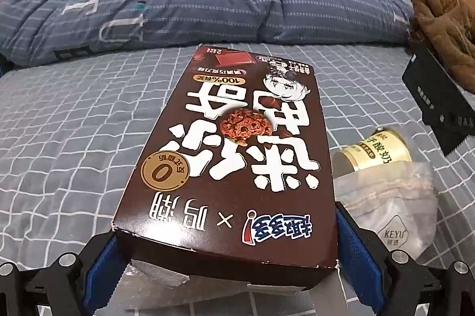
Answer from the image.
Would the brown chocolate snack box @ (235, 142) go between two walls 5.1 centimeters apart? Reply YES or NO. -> NO
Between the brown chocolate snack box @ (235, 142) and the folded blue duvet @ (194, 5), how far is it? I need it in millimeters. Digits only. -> 612
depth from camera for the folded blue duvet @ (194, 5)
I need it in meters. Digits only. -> 0.590
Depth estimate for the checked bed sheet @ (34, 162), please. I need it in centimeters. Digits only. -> 28.5
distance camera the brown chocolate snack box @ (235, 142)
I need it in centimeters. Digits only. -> 11.7
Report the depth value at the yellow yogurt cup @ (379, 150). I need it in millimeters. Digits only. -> 197
